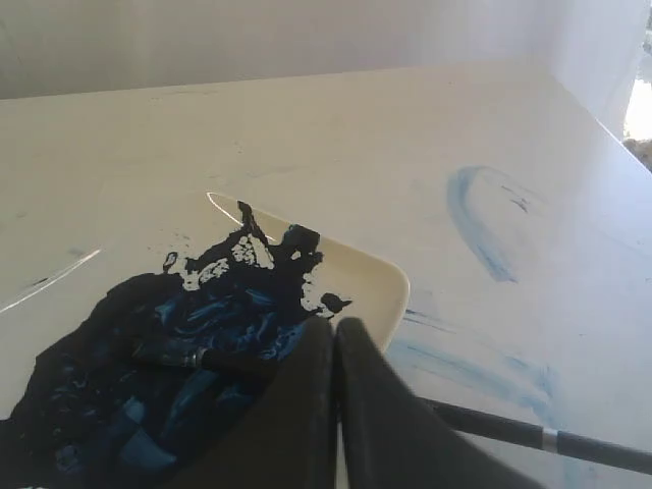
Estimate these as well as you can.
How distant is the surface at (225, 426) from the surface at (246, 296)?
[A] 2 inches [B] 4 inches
B
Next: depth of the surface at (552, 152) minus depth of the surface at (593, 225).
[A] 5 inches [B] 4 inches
B
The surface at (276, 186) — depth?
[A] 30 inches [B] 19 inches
B
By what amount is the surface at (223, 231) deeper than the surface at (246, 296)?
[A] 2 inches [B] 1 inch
A
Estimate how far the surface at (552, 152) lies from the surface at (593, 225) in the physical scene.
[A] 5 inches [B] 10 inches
A
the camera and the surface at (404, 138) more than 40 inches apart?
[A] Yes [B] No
B
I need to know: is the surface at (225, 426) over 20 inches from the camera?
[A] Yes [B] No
B
